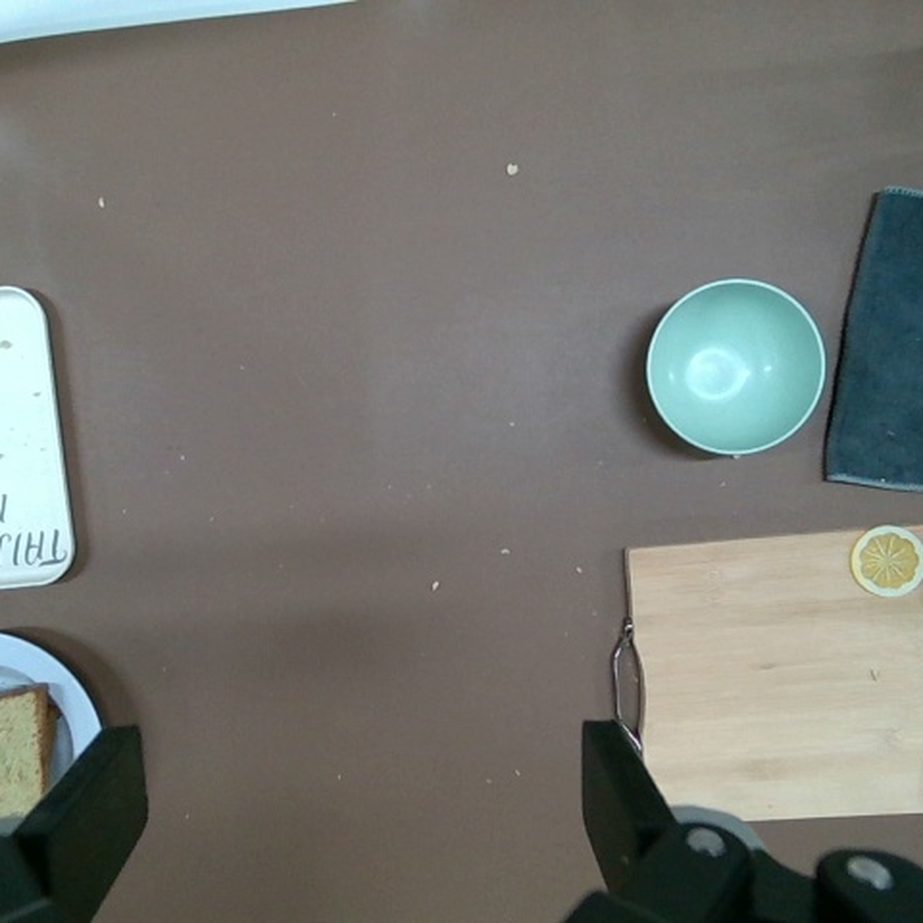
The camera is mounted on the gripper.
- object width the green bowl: 12.9 cm
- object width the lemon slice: 6.0 cm
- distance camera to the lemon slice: 60.0 cm
